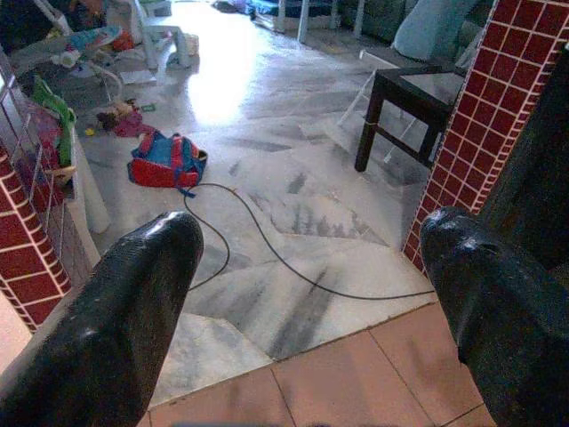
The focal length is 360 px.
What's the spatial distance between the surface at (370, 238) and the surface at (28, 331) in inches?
36.1 inches
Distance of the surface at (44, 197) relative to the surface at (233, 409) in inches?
22.2 inches
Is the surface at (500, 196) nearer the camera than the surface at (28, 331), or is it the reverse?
The surface at (28, 331)
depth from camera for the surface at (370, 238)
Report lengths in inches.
45.9 inches
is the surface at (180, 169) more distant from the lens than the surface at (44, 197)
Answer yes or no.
Yes
